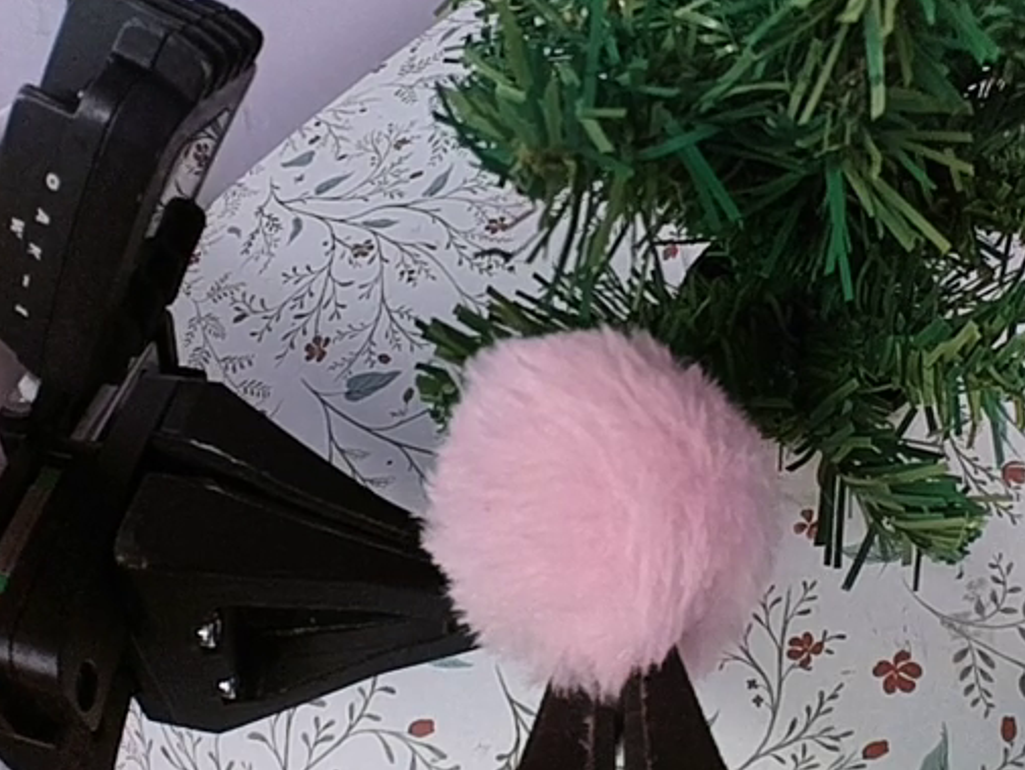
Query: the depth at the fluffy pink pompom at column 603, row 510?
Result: 7.5 centimetres
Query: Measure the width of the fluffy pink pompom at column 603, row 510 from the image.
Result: 4.7 centimetres
